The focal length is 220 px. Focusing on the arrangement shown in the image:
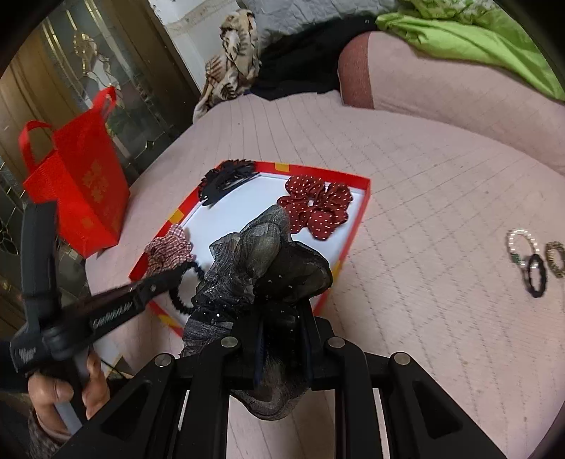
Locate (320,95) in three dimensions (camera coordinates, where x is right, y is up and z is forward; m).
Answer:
(0.118, 0.419, 0.503)

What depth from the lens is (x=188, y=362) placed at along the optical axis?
68mm

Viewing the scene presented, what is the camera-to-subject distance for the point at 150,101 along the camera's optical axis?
778 mm

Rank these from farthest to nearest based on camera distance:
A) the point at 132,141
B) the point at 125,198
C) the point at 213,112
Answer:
the point at 132,141 → the point at 213,112 → the point at 125,198

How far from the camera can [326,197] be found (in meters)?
0.241

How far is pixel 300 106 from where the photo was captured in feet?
1.584

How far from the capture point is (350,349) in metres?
0.070

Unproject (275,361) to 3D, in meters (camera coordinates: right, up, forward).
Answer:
(-0.002, -0.058, 0.095)

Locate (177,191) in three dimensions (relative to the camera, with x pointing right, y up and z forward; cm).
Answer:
(-21.9, 11.3, 42.4)

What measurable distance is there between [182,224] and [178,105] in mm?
981

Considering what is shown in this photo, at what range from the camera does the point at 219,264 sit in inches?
4.54

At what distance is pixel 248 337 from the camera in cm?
8.0

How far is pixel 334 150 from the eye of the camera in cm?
34.4

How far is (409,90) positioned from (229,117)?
0.521 m

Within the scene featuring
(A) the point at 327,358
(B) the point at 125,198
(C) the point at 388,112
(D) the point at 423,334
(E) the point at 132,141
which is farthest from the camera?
(E) the point at 132,141

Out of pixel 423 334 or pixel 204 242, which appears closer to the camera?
pixel 423 334

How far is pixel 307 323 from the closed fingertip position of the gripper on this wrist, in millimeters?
41

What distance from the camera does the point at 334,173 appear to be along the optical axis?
0.879 ft

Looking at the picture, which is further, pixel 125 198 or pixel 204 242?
pixel 125 198

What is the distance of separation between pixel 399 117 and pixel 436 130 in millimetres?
92

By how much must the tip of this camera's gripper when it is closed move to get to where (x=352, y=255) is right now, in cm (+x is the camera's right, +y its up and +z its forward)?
(7.9, 2.3, 9.9)

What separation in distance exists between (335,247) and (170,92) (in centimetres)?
118.3

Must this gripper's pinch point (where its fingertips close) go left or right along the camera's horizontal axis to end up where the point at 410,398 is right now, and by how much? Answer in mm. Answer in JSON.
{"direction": "right", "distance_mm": 38}

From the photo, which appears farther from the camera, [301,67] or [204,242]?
[301,67]

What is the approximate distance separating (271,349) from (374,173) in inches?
11.17

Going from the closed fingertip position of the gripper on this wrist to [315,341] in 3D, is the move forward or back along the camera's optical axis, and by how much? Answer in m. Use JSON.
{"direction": "back", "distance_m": 0.051}

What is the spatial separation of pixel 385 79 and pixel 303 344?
1.852ft
